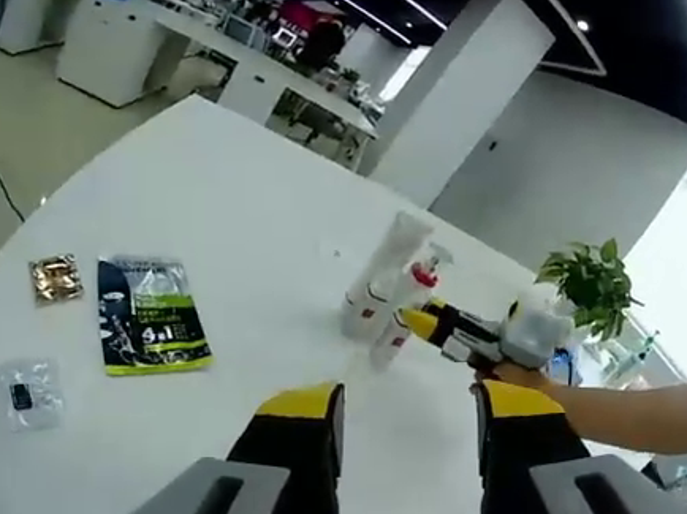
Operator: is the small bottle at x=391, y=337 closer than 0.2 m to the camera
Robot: Nope.
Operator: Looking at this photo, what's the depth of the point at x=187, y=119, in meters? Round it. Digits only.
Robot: 0.75
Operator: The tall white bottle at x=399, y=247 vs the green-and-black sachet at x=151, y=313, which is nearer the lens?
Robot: green-and-black sachet
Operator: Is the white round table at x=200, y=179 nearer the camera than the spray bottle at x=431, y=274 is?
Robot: Nope.
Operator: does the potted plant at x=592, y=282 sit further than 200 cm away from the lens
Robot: Nope.
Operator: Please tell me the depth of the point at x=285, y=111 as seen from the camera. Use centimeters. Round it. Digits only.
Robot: 328
